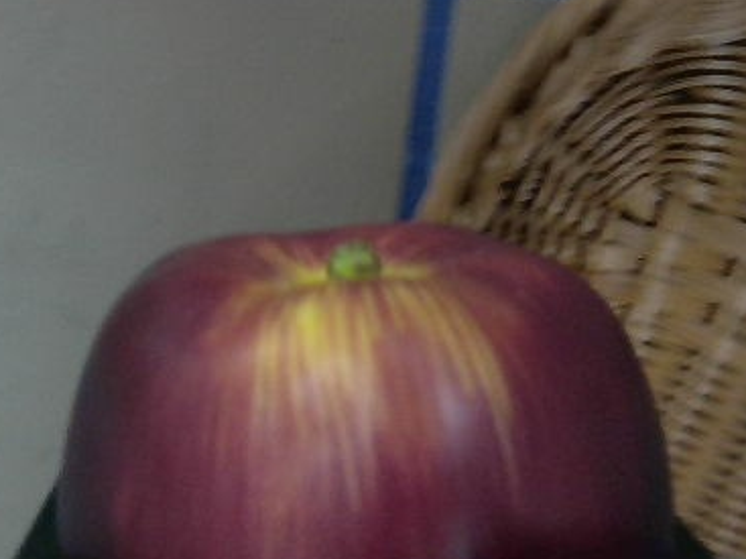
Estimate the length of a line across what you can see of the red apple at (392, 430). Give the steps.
Real span: about 9.0 cm
Edge pixels: (70, 430), (659, 430)
Span in the image = 659 - 70 = 589 px
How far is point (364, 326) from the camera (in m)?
0.13
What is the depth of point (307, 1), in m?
0.29
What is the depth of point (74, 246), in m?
0.29
